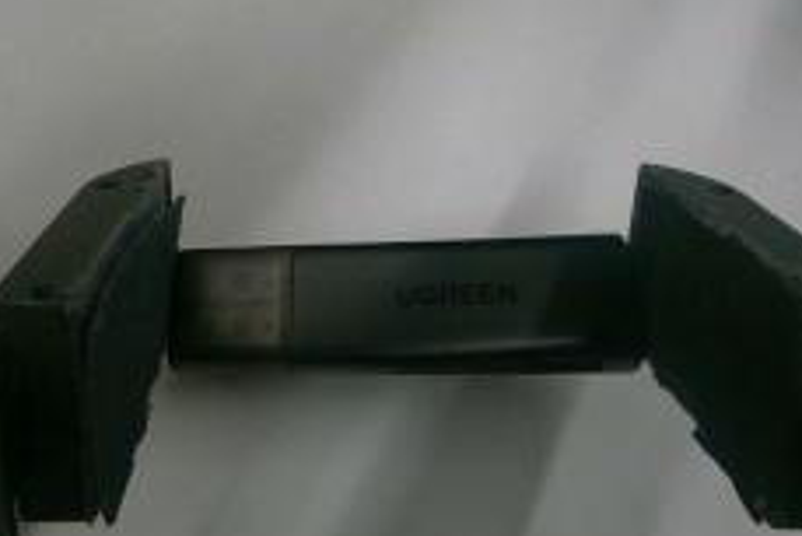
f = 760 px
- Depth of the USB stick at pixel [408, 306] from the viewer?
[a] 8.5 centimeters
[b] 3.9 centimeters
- a
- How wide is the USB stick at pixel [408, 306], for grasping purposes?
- 1.4 centimeters
